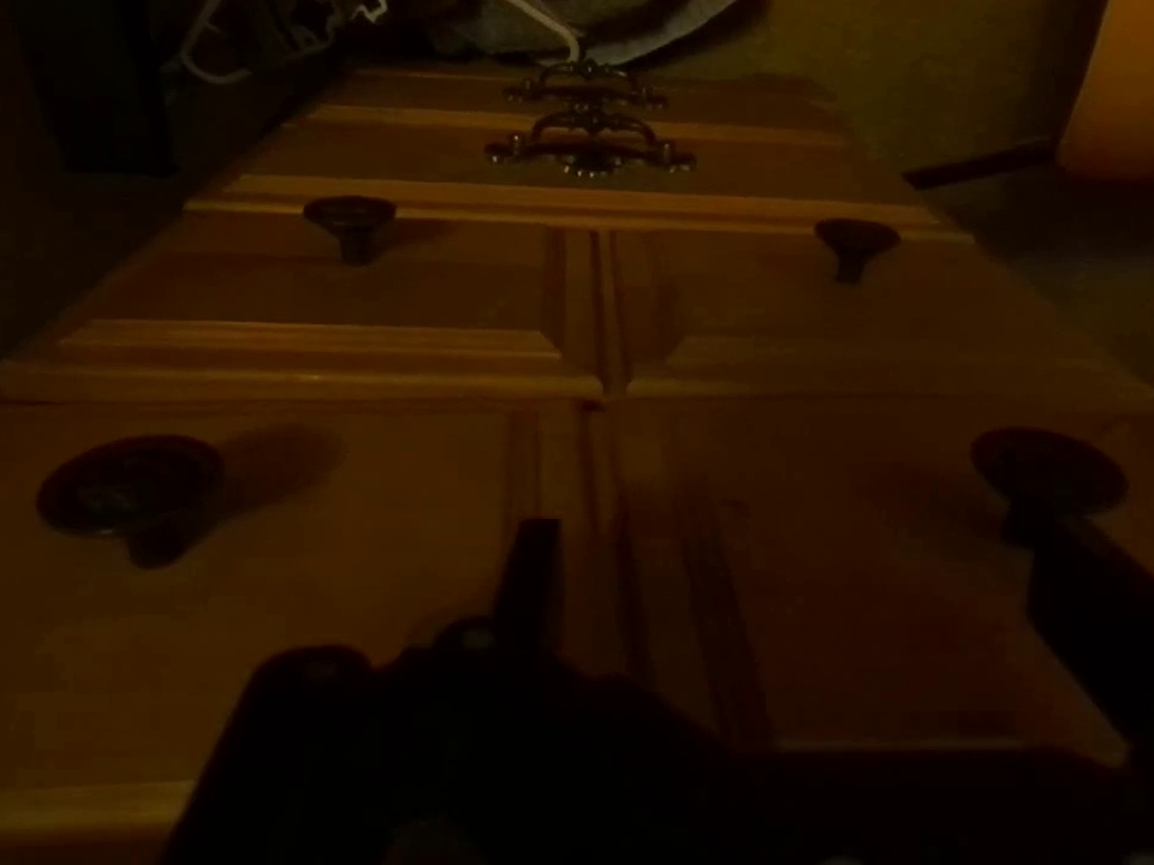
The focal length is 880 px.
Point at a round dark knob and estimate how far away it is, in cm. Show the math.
Location: (350, 214)
Opposite edges: (307, 203), (372, 234)
Size in pixels = sqrt((372 - 307)^2 + (234 - 203)^2) = 72 px
Real size: about 2.5 cm
Distance from the camera = focal length * real size / size in pixels = 880 * 2.5 / 72 = 30.6 cm
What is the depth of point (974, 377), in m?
0.278
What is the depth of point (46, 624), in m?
0.162
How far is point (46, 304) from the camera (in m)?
0.796
